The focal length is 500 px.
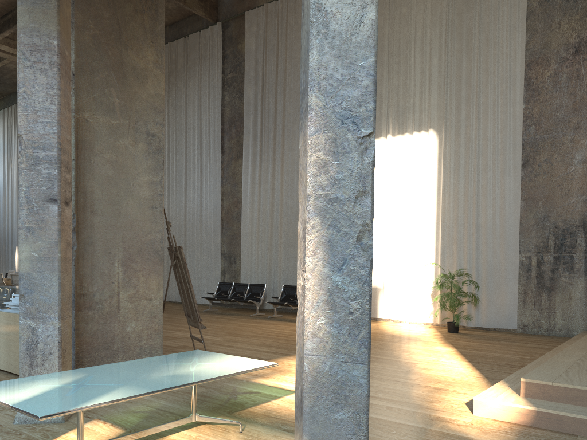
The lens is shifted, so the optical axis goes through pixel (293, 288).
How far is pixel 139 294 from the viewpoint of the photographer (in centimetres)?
561

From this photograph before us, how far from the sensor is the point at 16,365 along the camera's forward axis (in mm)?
5735

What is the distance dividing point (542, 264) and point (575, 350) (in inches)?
176

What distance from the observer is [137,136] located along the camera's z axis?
18.1 feet

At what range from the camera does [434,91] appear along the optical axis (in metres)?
11.3

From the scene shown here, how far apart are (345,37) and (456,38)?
10.1 meters

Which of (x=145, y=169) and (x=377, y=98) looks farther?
(x=377, y=98)

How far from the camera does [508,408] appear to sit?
14.2 feet

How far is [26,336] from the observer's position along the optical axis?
409 centimetres

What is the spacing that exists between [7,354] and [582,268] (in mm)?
9784

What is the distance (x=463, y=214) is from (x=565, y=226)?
6.53 ft

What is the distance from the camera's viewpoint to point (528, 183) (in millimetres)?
10275

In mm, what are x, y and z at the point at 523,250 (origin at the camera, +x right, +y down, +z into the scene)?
(4726, -771, 10370)

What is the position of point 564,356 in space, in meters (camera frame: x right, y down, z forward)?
(3.09, 0.78, 5.74)

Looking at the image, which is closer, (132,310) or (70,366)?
(70,366)

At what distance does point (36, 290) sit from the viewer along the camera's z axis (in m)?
4.08

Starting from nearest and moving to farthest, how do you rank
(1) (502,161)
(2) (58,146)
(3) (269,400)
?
(2) (58,146) → (3) (269,400) → (1) (502,161)

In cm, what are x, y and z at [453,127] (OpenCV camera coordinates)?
(350, -352, 1104)

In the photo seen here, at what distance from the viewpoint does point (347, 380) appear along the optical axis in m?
2.42

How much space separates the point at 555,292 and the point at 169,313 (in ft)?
30.5

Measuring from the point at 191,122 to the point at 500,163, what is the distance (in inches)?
390

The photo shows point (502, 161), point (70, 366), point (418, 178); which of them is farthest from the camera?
point (418, 178)

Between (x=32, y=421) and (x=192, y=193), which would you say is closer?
(x=32, y=421)
